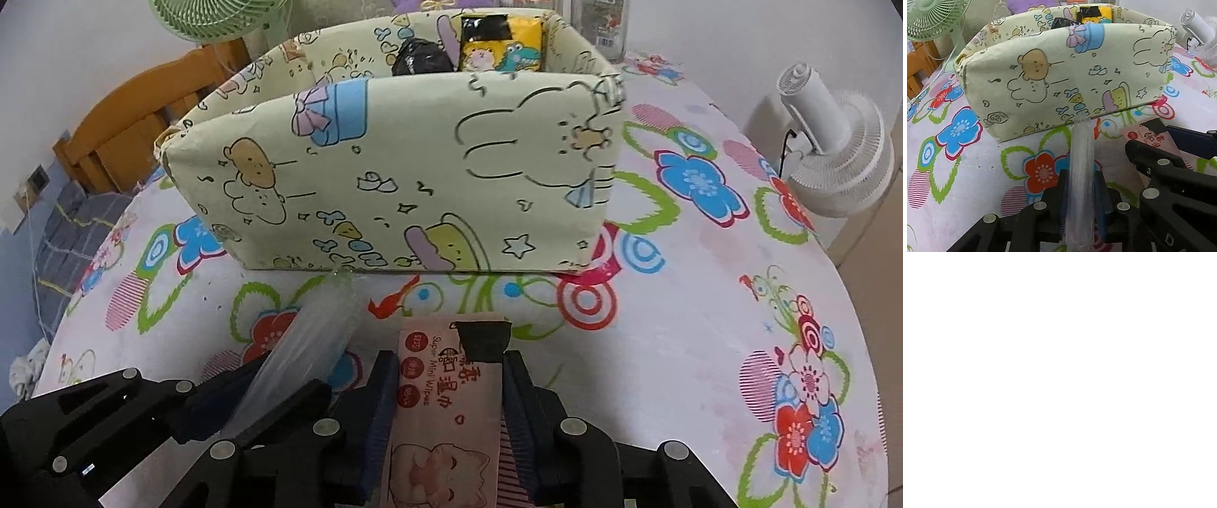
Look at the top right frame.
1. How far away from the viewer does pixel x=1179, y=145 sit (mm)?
110 millimeters or so.
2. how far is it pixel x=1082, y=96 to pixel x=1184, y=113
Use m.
Estimated: 0.136 meters.
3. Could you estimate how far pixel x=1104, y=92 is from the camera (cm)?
The depth is 14.3 centimeters.
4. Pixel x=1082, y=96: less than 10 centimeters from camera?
no
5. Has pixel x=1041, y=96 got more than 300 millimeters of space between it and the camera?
no
